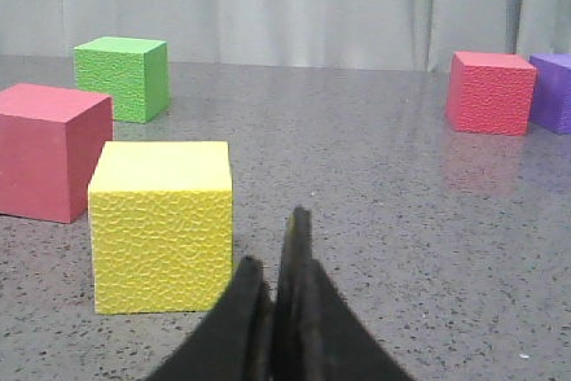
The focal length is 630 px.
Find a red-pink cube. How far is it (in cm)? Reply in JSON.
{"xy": [35, 152], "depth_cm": 34.9}
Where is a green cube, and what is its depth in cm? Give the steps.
Pixel: (121, 79)
Opposite edges: (75, 80), (168, 80)
Size in pixels = 168 - 75 = 93 px
Physical size ~ 8.1 cm
Distance from the camera = focal length * physical size / size in pixels = 630 * 8.1 / 93 = 54.9 cm
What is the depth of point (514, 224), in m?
0.39
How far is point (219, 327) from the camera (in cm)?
9.2
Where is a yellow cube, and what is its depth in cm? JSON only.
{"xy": [161, 223], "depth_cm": 27.0}
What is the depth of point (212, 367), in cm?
7.9
